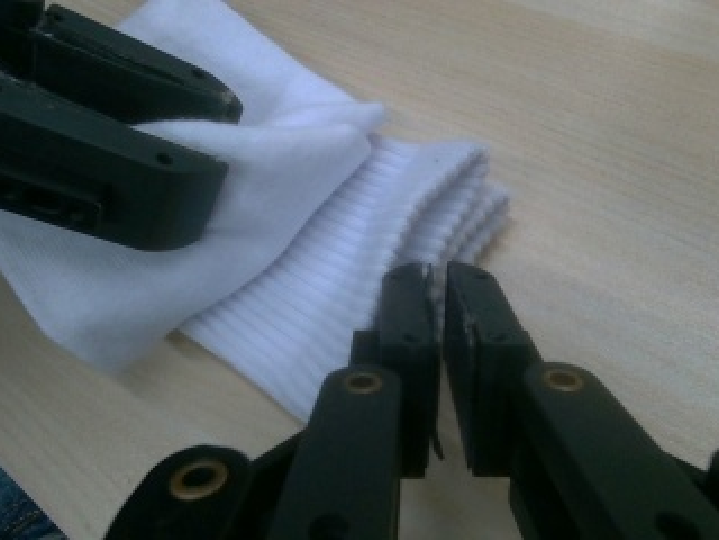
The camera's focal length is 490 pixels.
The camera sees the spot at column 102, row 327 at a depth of 0.12 m.
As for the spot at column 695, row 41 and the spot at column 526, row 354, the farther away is the spot at column 695, row 41.
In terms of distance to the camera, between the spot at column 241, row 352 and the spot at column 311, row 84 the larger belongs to the spot at column 311, row 84.
